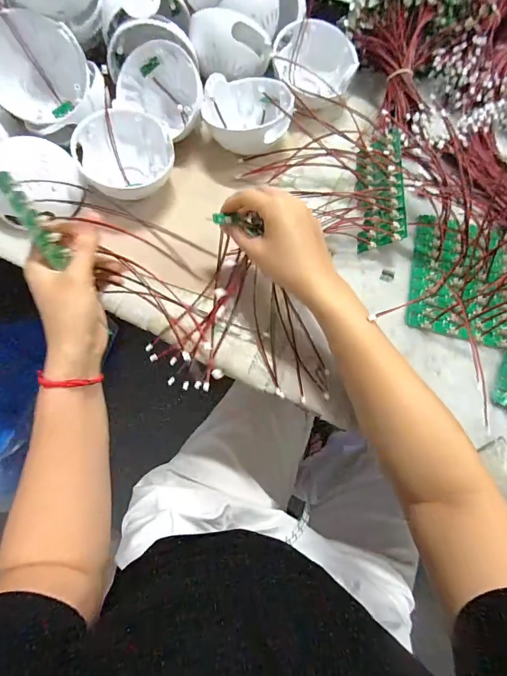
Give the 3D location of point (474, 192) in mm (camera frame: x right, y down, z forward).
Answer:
(277, -182, 472)

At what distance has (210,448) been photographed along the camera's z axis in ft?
1.878

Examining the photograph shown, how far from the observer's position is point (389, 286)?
0.474 meters

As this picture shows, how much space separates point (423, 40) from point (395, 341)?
0.455 meters

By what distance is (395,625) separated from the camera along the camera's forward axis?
0.521 m

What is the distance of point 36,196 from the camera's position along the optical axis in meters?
0.427

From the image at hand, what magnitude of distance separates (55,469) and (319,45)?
622 millimetres

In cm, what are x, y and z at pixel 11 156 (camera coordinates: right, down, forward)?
(-28.3, -21.2, 44.0)

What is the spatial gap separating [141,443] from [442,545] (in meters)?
0.447

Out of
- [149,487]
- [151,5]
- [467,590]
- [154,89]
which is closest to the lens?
[467,590]

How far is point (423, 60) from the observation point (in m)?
0.559

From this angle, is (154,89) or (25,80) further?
(154,89)

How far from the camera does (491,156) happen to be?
50.5 cm

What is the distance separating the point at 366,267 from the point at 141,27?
405mm

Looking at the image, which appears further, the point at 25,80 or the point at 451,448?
the point at 25,80

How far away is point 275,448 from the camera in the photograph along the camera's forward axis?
0.646m

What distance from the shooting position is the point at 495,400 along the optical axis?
42.9 centimetres

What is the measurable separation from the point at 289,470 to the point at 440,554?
13.66 inches

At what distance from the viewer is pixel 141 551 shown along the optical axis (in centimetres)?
48.8

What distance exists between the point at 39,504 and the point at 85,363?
0.412ft

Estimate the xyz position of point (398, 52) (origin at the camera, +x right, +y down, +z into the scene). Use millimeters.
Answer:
(200, -393, 517)

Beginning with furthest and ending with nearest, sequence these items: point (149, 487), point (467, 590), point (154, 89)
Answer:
point (149, 487) → point (154, 89) → point (467, 590)

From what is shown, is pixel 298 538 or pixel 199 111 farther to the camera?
pixel 298 538
